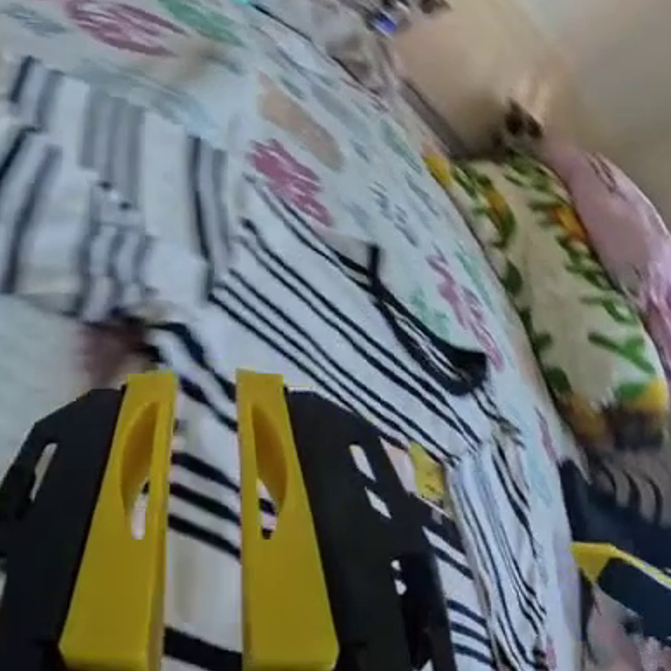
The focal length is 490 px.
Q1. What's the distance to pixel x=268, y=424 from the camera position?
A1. 0.102 m

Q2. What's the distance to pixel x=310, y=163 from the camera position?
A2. 0.642 m

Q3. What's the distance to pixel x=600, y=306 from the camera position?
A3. 1.258 m

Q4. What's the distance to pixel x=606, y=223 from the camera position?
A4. 1.424 m

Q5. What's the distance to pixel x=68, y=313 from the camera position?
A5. 0.234 m

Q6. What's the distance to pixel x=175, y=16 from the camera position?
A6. 0.619 m

